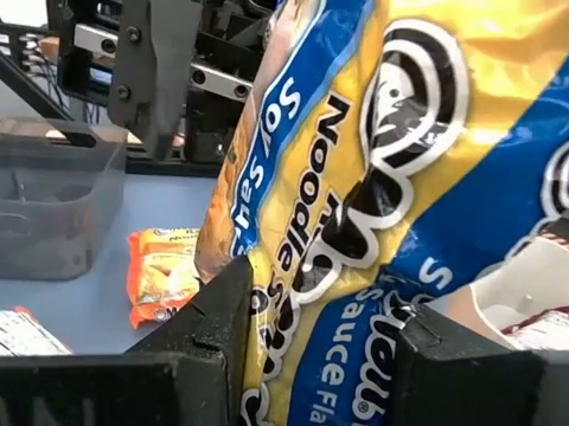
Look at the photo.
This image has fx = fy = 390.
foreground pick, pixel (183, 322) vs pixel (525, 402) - pixel (525, 402)
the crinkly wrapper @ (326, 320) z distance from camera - 0.070 m
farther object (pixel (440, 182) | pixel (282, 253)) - pixel (282, 253)
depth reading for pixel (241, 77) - 0.184 m
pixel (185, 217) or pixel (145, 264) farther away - pixel (185, 217)
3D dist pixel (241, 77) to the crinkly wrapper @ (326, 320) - 0.144 m
